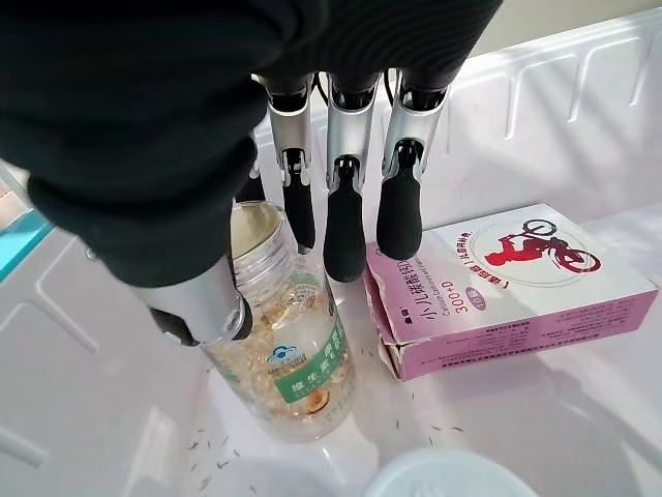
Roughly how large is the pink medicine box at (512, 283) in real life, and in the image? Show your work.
True span ≈ 11.4 cm
Opposite edges: (373, 313), (621, 260)
Apparent span = sqrt((621 - 373)^2 + (313 - 260)^2) = 254 px
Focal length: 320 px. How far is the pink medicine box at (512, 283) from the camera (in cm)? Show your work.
Depth = focal length * true span / apparent span = 320 * 11.4 / 254 = 14.4 cm
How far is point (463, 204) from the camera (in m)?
0.187
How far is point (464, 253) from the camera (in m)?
0.167
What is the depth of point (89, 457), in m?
0.100
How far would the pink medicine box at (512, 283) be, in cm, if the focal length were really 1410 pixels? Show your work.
Depth = focal length * true span / apparent span = 1410 * 11.4 / 254 = 63.3 cm
